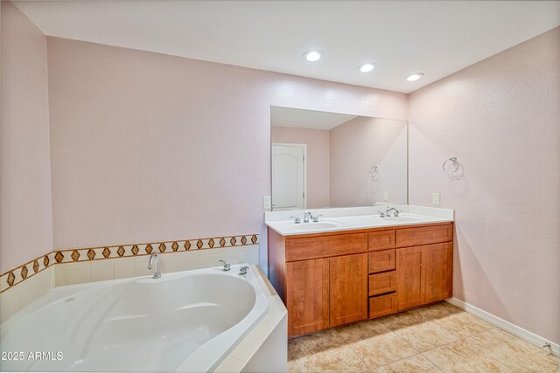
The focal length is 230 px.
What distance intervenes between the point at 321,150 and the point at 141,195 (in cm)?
168

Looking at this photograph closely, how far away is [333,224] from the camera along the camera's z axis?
83.6 inches

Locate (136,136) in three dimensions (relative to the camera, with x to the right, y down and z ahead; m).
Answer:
(-1.12, -0.39, 1.77)

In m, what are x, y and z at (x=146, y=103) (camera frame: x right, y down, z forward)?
(-1.06, -0.66, 1.79)

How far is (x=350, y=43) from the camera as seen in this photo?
1688 mm

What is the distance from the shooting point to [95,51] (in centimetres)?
167

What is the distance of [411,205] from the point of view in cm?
260

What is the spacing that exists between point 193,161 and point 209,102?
0.53 meters

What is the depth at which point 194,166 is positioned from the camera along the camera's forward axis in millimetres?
1920

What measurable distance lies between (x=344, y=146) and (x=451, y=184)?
42.9 inches

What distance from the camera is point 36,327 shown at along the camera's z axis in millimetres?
1282

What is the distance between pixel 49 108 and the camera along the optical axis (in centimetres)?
159

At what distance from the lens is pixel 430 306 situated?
221 cm

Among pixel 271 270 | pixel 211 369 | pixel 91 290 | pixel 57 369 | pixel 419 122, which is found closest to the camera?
pixel 211 369

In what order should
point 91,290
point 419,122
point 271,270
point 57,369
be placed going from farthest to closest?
point 419,122 > point 271,270 > point 91,290 > point 57,369

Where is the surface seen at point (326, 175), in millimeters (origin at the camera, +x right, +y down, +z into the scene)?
(492, -119, 2373)

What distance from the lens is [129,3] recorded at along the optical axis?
4.34ft

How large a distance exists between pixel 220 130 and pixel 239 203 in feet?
2.20

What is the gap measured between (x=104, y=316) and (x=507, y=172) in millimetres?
3195

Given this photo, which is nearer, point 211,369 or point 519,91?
point 211,369

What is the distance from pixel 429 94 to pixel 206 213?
258cm

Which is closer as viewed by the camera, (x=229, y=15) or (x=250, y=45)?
(x=229, y=15)

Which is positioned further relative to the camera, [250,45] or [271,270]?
[271,270]
